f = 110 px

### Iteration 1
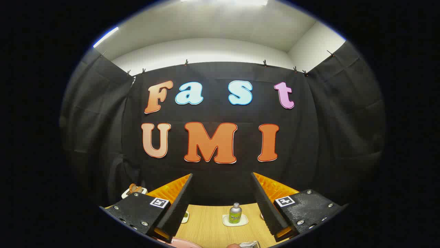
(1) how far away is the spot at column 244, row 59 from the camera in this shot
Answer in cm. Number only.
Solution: 100.8
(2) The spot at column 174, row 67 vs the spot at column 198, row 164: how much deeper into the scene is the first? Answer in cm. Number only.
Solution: 12.1

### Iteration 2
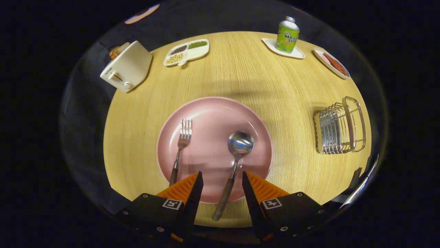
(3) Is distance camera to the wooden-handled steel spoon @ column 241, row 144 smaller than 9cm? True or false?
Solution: false
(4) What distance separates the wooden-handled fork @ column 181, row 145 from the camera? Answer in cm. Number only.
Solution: 20.3

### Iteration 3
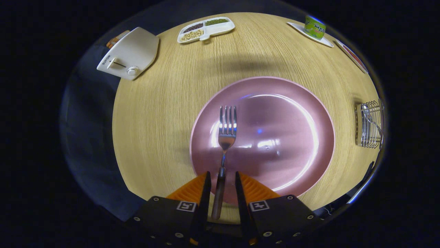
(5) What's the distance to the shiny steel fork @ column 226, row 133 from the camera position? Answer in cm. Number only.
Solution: 16.2
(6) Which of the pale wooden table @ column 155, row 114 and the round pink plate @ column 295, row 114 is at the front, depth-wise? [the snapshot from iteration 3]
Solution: round pink plate

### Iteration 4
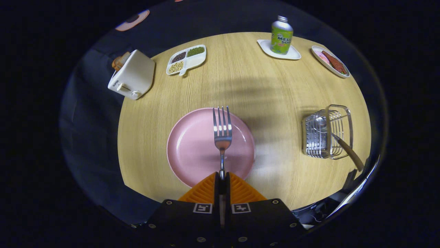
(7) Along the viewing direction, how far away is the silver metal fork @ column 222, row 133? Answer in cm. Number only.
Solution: 17.5

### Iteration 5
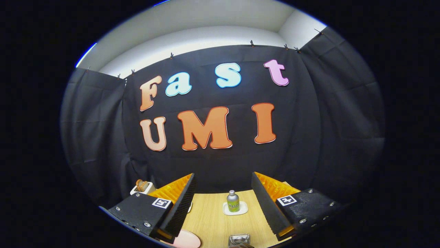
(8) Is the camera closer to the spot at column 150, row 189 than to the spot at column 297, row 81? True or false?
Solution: true
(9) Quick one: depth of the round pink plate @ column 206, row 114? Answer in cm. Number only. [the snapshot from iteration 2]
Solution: 21.6
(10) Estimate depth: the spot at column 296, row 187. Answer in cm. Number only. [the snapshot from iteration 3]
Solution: 12.5
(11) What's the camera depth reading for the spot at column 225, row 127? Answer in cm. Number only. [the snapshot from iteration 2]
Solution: 20.7
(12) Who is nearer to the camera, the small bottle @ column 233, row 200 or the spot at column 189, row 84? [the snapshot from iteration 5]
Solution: small bottle @ column 233, row 200
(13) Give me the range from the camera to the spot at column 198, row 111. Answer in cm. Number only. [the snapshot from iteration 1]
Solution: 78.0
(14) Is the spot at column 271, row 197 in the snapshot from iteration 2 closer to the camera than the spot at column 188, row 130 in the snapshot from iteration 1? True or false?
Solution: true
